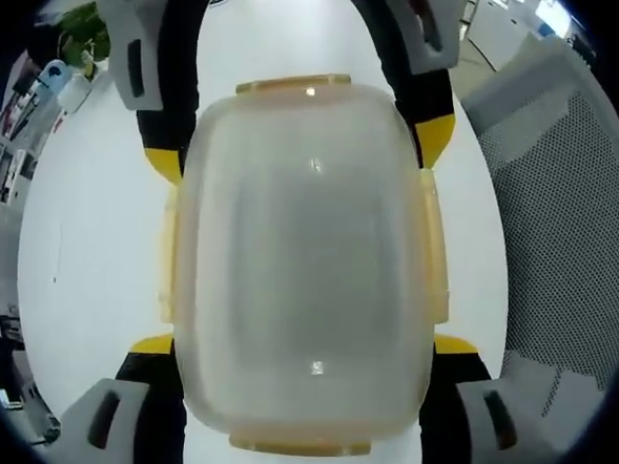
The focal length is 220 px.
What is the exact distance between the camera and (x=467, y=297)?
0.135m

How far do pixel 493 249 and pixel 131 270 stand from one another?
1.070 feet

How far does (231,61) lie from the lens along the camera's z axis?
20.9cm

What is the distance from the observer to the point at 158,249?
0.162 m

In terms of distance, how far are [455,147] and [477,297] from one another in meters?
0.134

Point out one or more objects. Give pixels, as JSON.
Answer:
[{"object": "white table", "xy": [87, 243]}, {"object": "grey mesh chair", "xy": [571, 222]}, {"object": "clear plastic container", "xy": [303, 264]}, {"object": "plant", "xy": [82, 27]}]

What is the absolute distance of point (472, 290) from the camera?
13.5 cm

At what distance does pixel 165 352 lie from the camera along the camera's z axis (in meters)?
0.068

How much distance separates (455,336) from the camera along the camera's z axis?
0.424 feet

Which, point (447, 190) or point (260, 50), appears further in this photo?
point (260, 50)

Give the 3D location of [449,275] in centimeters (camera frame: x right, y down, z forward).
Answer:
(10.4, 3.2, 14.0)

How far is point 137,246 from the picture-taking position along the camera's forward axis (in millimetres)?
164

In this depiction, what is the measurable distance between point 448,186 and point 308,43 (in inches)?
9.35

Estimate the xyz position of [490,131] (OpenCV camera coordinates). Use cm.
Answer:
(20.0, -11.3, 16.7)

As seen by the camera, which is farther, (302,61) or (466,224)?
(302,61)

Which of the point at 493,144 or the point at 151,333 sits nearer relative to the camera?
the point at 151,333

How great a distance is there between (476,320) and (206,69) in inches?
15.71

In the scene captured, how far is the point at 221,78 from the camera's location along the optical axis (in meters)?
0.202
